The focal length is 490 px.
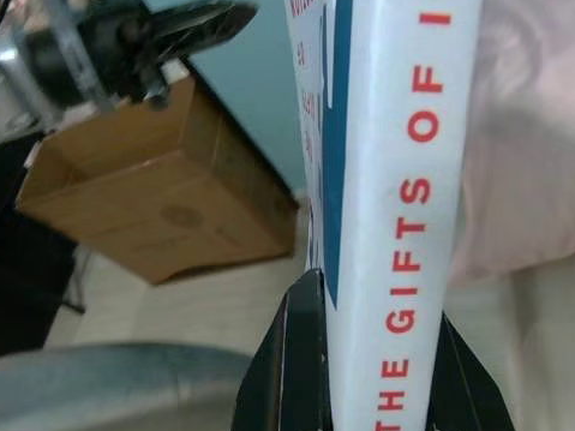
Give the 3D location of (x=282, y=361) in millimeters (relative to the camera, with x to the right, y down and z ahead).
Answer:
(-1, 22, 73)

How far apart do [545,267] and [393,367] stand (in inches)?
17.54

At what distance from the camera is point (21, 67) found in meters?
0.261

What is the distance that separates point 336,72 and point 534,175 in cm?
39.5

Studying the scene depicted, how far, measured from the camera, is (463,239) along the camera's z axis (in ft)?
1.499

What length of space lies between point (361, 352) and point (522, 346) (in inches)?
17.68

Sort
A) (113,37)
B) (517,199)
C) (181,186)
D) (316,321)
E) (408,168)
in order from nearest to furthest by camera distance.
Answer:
(408,168)
(316,321)
(113,37)
(517,199)
(181,186)

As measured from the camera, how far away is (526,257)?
41.2 cm

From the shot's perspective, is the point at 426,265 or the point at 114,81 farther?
the point at 114,81

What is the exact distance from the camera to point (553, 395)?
1.265 ft

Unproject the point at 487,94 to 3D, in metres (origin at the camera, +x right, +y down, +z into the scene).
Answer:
(0.193, -0.117, 0.463)

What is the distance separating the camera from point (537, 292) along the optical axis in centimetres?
43.9

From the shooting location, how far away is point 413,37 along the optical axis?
0.174ft

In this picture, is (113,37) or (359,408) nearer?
(359,408)

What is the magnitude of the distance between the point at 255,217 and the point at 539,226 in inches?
24.60

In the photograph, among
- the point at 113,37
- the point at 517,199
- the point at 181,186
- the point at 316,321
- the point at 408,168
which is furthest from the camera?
the point at 181,186

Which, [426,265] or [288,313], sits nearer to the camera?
[426,265]

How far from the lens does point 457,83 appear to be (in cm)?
5.4

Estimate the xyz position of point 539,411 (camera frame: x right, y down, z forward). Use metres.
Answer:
(0.210, 0.163, 0.396)

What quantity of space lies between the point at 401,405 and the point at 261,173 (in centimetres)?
94.4

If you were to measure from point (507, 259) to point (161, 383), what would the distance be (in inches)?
11.92

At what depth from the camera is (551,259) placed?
410 millimetres

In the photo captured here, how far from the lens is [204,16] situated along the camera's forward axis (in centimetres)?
28.5
